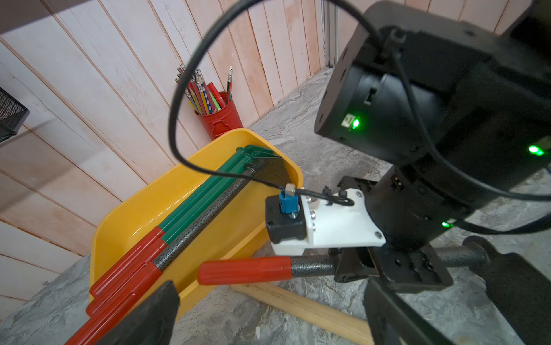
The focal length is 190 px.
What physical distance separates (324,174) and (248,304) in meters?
0.25

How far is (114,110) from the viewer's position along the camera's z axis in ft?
1.25

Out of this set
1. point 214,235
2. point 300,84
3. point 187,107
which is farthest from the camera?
point 300,84

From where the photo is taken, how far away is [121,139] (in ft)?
1.33

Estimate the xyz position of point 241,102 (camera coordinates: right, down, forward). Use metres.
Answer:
(-0.081, -0.194, 0.540)

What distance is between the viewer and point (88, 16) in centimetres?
30.8

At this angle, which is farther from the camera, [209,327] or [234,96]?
[234,96]

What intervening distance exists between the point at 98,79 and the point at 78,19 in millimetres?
82

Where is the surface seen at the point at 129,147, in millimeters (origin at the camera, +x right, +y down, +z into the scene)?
(-307, -60, 421)

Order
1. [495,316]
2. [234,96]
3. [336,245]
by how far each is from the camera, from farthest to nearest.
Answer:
1. [234,96]
2. [495,316]
3. [336,245]

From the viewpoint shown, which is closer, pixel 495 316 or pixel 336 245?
pixel 336 245

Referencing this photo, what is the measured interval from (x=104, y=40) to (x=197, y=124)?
0.697 ft

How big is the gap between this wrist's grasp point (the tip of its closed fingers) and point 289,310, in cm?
19.0

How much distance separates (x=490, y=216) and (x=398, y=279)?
25.0cm

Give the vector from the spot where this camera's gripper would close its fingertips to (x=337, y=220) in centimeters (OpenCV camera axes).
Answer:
(5.5, -1.7, 6.2)

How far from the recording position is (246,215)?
370 millimetres

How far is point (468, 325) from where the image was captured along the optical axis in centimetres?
21.0

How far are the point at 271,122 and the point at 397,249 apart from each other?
440 millimetres

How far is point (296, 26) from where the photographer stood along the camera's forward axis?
0.56 m

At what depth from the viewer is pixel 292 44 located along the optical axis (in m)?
0.57

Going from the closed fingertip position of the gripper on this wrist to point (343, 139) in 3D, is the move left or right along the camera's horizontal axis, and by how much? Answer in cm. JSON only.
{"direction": "right", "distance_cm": 4.2}

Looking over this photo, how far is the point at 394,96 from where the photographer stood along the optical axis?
9.4 centimetres

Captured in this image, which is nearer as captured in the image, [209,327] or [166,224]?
[209,327]

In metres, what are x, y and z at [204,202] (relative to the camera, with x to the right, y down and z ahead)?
(-0.121, 0.045, 0.353)

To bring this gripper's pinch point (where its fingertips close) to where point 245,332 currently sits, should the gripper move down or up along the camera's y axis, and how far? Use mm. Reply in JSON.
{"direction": "down", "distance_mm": 145}

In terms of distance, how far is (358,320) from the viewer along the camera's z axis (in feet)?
0.74

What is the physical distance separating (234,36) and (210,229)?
0.42 m
